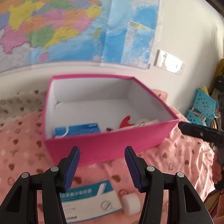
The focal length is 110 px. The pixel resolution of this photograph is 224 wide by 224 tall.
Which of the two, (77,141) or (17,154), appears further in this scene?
(17,154)

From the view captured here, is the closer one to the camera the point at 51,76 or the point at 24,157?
the point at 24,157

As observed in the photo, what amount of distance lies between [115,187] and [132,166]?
0.13 meters

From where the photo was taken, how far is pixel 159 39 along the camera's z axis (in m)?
0.35

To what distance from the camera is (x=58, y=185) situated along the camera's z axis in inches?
2.16

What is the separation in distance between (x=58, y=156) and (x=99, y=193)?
9.5 cm

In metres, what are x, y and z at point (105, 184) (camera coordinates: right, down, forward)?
(-0.009, 0.129, 0.159)

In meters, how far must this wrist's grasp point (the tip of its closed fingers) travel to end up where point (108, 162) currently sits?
0.11

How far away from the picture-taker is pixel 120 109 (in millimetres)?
382

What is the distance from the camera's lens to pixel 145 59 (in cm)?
40.0

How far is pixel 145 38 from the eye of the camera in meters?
0.34

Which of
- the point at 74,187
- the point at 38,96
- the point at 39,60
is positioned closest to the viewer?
the point at 74,187

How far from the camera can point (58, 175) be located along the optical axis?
0.206 ft

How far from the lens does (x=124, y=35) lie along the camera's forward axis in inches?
12.16

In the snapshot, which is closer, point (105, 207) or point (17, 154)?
point (105, 207)

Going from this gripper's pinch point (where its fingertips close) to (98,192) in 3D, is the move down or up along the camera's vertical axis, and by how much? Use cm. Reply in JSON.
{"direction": "down", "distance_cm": 9.1}

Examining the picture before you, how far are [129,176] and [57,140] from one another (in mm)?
167

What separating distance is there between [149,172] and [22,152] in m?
0.27

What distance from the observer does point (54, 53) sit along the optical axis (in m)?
0.27

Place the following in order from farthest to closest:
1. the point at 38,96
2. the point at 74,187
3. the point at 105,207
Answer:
the point at 38,96 > the point at 74,187 > the point at 105,207

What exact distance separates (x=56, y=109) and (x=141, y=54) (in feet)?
1.26

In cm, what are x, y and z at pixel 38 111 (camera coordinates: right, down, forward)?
(-24.9, -0.5, 29.7)

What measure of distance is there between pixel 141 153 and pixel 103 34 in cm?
38.2

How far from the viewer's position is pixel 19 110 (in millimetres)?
275

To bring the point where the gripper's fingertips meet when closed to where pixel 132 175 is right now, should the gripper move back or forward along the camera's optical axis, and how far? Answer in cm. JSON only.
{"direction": "back", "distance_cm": 4.6}

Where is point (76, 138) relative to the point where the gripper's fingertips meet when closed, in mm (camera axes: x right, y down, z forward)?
(-35, -12, 4)

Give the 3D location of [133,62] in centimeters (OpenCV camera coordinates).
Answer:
(8.9, -20.1, 39.1)
